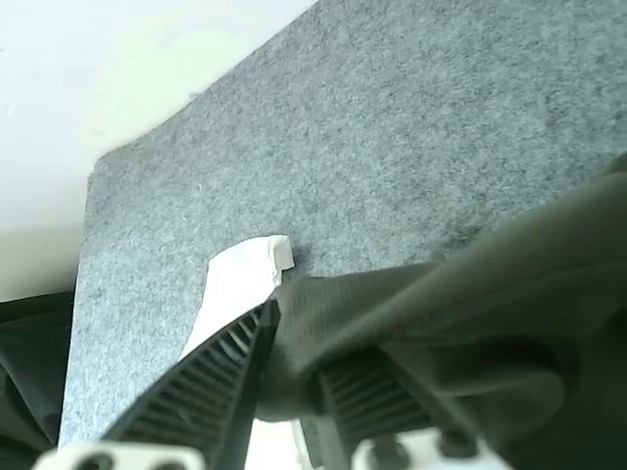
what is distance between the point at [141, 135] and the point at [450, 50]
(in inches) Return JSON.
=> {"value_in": 13.0}
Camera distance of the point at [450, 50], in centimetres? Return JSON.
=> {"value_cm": 26.1}
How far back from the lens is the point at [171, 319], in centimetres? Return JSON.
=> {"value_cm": 34.5}
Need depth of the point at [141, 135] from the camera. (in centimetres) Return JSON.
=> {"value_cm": 46.9}
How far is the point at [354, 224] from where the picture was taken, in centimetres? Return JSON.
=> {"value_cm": 26.6}
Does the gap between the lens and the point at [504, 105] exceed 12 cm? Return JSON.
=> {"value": true}
